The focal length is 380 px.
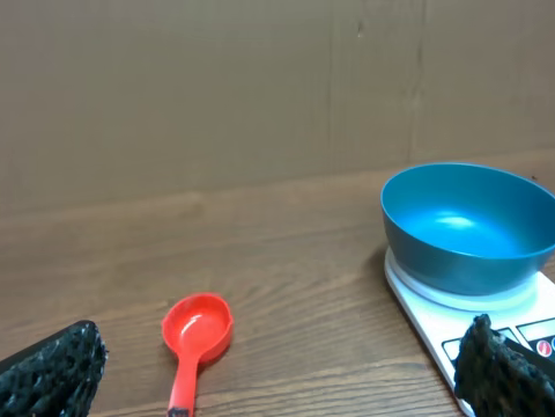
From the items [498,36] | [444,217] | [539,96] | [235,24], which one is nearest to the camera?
[444,217]

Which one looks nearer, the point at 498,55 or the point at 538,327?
the point at 538,327

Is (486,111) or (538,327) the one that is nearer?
(538,327)

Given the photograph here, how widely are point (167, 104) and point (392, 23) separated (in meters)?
0.353

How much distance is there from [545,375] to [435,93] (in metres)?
0.620

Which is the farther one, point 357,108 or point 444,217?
point 357,108

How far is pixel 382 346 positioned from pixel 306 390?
0.270ft

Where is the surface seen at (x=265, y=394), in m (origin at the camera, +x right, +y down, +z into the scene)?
(-0.010, 0.155, 0.313)

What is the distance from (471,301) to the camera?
0.338 metres

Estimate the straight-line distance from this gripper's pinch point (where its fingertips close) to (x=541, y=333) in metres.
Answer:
0.331

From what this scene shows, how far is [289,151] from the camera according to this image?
0.624m

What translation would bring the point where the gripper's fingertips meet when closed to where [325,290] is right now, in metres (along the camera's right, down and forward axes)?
(0.051, 0.055, 0.315)

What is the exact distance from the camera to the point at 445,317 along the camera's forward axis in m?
0.339

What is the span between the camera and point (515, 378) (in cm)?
7.4

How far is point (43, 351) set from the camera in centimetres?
7.6

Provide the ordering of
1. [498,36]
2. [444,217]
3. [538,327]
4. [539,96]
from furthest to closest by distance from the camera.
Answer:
[539,96], [498,36], [444,217], [538,327]

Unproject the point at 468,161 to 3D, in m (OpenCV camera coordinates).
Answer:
(0.331, -0.081, 0.639)

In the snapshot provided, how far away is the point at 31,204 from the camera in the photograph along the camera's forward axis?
607mm

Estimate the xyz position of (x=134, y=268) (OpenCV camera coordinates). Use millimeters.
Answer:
(-174, 73, 462)

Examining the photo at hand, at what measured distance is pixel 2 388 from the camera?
0.212 feet

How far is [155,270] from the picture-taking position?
0.455m

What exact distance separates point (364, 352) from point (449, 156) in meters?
0.453

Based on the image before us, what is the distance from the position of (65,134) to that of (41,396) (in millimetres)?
577

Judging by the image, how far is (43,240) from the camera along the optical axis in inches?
20.57

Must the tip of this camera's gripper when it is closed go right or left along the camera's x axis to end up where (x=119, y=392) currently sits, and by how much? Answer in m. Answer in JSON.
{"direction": "left", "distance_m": 0.137}

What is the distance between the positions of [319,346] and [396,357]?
0.227ft

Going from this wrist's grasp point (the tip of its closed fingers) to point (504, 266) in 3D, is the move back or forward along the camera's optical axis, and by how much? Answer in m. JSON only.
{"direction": "forward", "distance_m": 0.203}
